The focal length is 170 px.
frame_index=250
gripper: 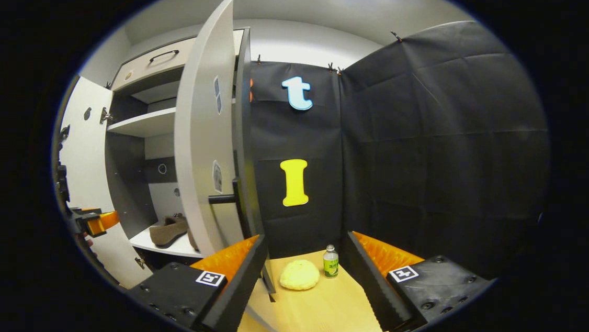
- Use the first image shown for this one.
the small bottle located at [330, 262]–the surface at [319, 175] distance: 643 mm
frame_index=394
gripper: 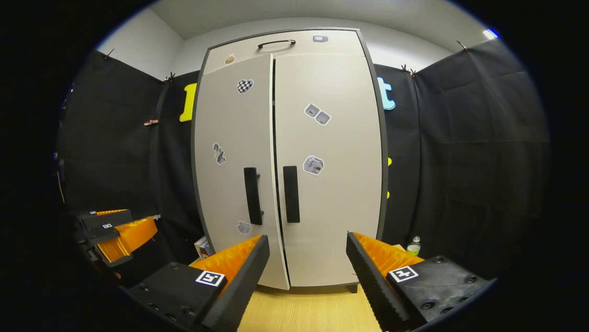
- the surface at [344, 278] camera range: 382 mm
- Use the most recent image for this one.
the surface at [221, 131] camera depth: 385 mm
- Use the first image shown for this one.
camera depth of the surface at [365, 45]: 1225 mm
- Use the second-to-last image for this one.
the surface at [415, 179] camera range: 624 mm
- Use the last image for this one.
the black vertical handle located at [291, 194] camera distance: 374 mm
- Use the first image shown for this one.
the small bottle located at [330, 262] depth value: 582 mm
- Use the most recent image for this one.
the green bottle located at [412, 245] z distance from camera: 530 mm
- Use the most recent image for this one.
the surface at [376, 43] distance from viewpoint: 936 mm
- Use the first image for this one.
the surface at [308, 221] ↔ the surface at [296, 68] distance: 1240 mm
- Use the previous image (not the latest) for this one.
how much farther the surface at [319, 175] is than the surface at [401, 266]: 1028 mm
